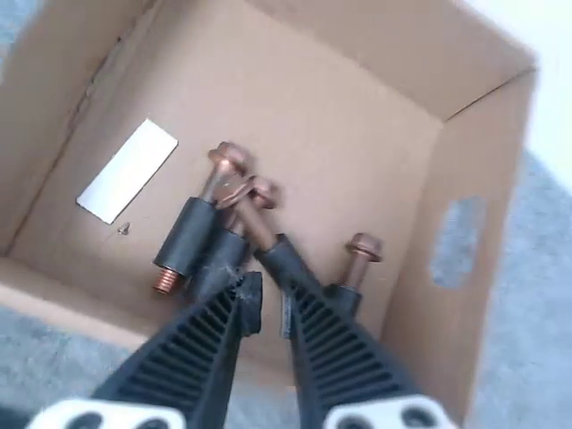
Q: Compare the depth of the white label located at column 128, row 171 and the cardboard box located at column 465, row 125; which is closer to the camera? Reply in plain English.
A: The white label is closer to the camera.
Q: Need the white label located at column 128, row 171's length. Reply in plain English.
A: I make the white label located at column 128, row 171 about 5.1 cm.
